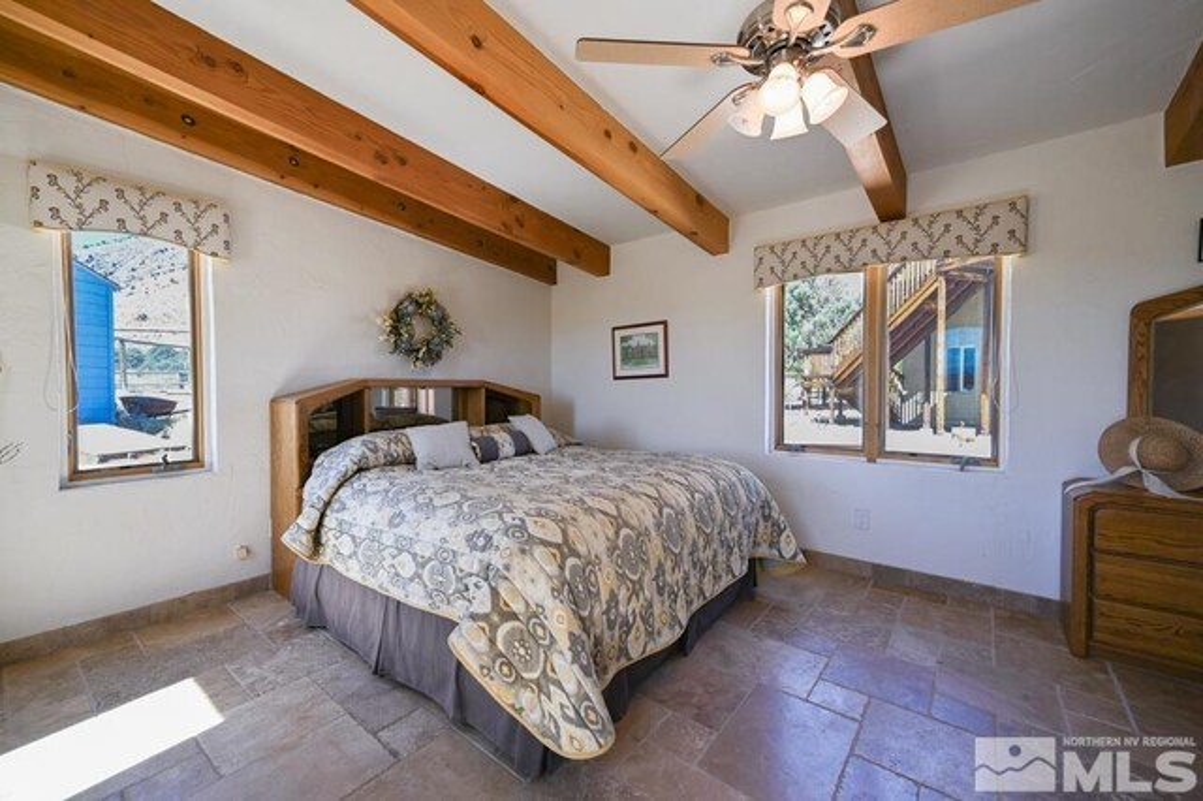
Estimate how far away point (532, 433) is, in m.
3.315
